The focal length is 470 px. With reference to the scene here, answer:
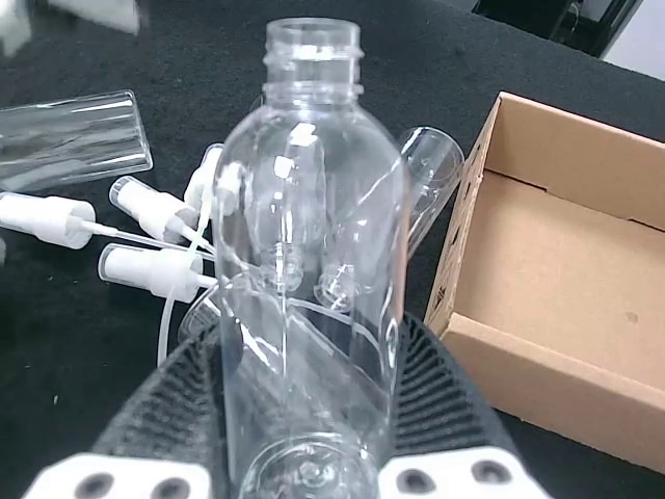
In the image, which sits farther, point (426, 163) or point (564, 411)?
point (426, 163)

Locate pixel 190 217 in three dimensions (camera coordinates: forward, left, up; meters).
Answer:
(0.246, 0.071, 0.014)

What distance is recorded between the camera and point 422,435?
0.370ft

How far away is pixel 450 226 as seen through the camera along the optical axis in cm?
29.1

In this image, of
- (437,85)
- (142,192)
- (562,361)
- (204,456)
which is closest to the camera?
(204,456)

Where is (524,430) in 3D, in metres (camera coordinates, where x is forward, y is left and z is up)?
(0.227, -0.094, -0.089)

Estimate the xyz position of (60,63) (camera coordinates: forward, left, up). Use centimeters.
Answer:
(34.0, 19.1, 13.0)

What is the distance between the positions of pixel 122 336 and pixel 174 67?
21.6 cm

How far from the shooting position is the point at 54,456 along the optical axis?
0.191 metres

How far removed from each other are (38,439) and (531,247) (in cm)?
28.6

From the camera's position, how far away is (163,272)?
225mm

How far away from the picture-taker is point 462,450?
4.12 inches

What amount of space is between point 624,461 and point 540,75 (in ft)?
1.052

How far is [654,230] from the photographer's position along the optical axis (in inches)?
12.84

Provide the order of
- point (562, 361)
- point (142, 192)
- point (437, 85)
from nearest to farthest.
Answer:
point (562, 361), point (142, 192), point (437, 85)

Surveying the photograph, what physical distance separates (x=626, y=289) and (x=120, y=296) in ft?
0.969

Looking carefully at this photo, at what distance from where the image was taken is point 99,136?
0.297 metres

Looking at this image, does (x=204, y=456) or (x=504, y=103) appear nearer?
(x=204, y=456)

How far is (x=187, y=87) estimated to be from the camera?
1.104 feet

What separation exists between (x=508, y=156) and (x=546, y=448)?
192 millimetres

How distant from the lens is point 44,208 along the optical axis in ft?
0.776

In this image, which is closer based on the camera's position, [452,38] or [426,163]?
[426,163]

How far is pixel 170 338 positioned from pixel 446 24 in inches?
15.09
